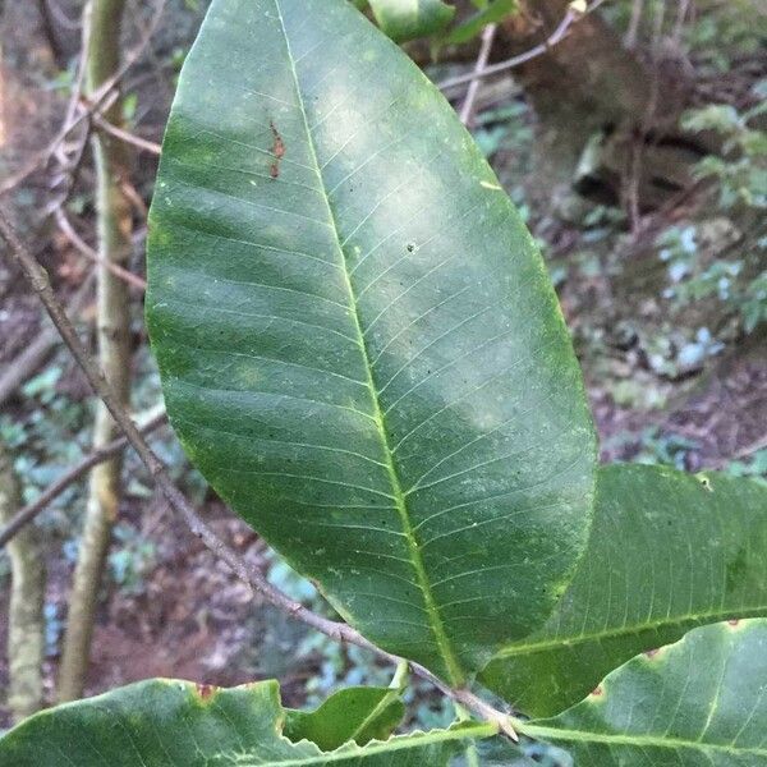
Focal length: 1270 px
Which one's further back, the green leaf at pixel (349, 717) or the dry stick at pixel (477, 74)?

dry stick

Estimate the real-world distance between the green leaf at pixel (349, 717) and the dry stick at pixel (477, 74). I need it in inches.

10.2

